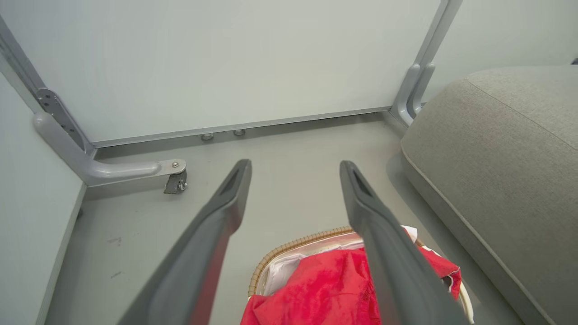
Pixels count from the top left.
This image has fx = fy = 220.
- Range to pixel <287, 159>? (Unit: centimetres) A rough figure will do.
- 67 cm
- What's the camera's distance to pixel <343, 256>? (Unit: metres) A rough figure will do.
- 0.34 m
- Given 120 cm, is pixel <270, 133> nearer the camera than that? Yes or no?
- yes
